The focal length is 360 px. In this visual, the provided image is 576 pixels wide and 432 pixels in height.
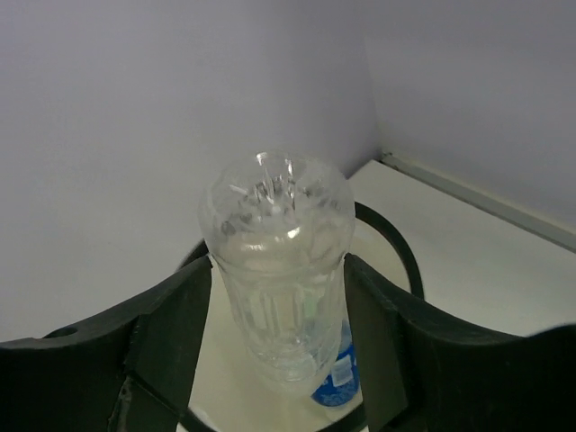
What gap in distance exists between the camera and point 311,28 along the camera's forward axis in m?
0.480

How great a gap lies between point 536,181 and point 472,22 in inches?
8.63

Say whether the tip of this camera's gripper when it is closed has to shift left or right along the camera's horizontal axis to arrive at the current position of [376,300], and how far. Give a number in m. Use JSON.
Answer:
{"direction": "right", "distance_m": 0.028}

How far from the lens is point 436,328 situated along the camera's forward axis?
0.245ft

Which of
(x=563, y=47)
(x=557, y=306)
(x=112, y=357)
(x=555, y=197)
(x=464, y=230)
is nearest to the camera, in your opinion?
(x=112, y=357)

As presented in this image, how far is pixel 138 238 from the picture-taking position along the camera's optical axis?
48.0 cm

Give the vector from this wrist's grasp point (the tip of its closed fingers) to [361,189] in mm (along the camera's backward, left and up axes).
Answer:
(-483, -132, 71)

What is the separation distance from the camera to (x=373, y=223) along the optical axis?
0.261 m

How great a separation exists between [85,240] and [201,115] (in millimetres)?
213

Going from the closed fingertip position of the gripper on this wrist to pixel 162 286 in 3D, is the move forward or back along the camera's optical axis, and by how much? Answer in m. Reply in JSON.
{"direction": "back", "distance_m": 0.041}

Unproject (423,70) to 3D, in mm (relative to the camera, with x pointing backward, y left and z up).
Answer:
(-493, -187, 207)

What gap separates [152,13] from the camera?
0.368 metres

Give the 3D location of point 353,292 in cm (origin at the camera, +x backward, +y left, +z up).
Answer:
(-12.4, -2.2, -2.6)

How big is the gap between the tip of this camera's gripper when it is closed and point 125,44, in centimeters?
34.0

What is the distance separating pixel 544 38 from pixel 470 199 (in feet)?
0.822

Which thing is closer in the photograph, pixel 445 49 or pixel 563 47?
pixel 563 47

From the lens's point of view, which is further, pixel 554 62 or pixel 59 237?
pixel 59 237

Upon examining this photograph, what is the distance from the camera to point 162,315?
9.1cm

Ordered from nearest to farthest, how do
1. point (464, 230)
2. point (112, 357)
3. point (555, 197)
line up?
point (112, 357), point (555, 197), point (464, 230)

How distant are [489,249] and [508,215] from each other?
0.072 meters

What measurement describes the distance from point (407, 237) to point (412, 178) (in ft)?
0.413

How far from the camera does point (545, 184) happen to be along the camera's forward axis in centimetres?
45.6

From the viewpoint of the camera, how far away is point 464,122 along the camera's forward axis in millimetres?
495

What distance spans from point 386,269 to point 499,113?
32.8 cm

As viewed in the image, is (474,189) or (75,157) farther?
(474,189)

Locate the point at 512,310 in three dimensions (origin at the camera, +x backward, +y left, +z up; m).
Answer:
(-0.421, -0.267, -0.109)

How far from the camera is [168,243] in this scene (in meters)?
0.511
